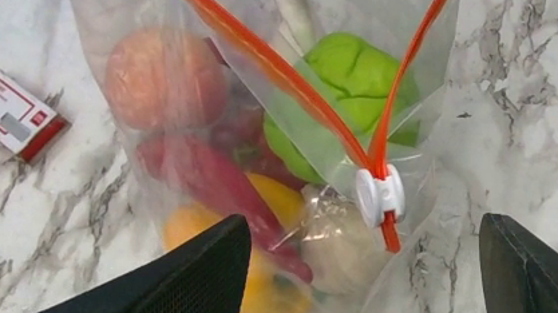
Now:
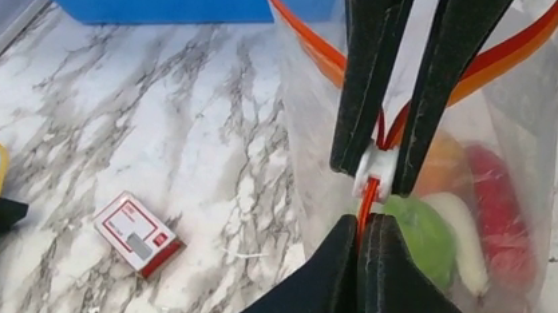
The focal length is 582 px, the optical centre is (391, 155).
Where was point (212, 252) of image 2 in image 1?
[101, 128]
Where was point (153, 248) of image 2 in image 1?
[31, 128]
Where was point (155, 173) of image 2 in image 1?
[28, 46]
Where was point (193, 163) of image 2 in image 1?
[71, 33]
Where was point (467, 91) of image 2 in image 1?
moved
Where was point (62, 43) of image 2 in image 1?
out of view
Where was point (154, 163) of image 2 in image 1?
[25, 36]
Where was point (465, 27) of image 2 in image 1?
moved
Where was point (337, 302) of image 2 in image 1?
on the gripper
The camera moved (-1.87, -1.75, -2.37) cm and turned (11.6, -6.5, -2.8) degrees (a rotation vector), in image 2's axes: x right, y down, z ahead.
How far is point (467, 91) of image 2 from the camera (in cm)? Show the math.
Same point in image 1: it moved, so can't triangulate
Estimated depth ≈ 15.1 cm
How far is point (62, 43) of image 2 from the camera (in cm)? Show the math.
Same point in image 1: out of view, so can't triangulate
Estimated depth ≈ 62.0 cm
